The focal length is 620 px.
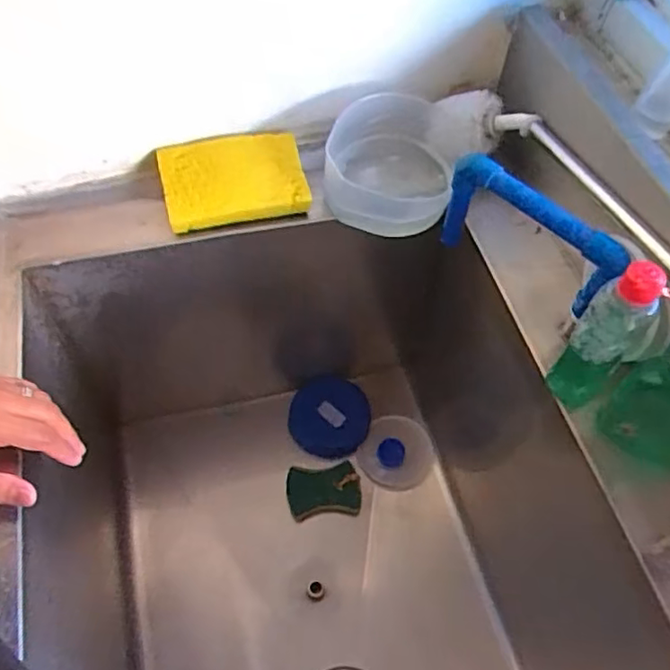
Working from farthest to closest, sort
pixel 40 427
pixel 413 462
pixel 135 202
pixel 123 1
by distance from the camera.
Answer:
1. pixel 413 462
2. pixel 123 1
3. pixel 135 202
4. pixel 40 427

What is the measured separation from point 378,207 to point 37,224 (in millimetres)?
349

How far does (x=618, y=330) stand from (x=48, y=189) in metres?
0.562

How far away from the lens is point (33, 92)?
0.922 meters

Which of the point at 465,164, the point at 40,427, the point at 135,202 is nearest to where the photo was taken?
the point at 40,427

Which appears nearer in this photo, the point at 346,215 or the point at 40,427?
the point at 40,427

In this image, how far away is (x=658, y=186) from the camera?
49.6 centimetres

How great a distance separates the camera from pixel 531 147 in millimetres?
650

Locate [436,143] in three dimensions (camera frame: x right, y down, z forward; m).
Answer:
(0.113, -0.212, 0.683)

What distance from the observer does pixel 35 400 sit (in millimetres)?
505

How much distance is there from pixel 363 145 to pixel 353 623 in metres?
0.603

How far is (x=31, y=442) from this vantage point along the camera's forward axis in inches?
18.98

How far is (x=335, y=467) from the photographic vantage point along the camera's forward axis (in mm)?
908

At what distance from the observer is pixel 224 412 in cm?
93.5

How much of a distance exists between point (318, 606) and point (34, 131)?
0.824m

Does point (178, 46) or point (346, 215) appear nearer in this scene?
point (346, 215)

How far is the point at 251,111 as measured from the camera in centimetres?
81.0

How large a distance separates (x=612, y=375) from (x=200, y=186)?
0.431m

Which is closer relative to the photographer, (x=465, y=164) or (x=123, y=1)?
(x=465, y=164)

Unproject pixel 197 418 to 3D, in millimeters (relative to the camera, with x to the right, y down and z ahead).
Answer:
(-206, 124, 924)

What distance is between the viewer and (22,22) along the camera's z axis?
2.798 ft

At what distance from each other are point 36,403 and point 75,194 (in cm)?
24.8

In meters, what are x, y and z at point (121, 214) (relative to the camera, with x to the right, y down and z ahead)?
(-0.223, -0.126, 0.648)
